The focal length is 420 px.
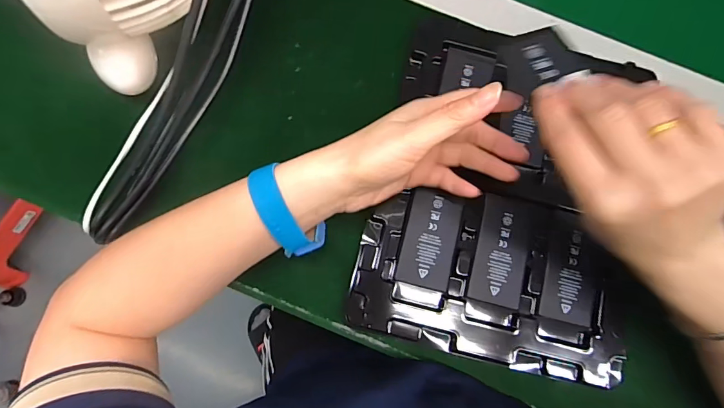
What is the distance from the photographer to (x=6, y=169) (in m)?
0.342

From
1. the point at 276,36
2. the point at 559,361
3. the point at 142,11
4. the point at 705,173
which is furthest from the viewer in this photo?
the point at 276,36

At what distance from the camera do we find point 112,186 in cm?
33.3

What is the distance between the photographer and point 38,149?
34.4cm

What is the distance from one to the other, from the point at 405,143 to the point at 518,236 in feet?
0.504

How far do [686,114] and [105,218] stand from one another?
38.5 cm

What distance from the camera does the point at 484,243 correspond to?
339mm

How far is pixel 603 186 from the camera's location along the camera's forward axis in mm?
208

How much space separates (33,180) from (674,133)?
437 mm

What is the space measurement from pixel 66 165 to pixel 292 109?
18.6cm

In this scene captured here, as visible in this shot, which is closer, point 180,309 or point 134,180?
point 180,309

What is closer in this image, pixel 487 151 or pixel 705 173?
pixel 705 173

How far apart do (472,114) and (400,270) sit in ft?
0.471

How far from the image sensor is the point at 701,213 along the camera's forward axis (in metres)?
0.207

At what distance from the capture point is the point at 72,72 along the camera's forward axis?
0.350 metres

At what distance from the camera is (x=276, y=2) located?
0.377m

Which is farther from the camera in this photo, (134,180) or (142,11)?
(134,180)

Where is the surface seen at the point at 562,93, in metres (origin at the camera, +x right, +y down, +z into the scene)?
(0.113, -0.063, 0.236)

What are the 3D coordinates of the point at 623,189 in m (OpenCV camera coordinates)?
(0.127, -0.007, 0.202)

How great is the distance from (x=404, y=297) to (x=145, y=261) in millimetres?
189

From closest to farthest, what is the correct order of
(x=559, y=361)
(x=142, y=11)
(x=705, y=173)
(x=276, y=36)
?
(x=705, y=173)
(x=142, y=11)
(x=559, y=361)
(x=276, y=36)

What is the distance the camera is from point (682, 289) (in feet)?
0.780

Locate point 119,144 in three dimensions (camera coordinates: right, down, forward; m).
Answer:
(-0.196, -0.048, 0.339)
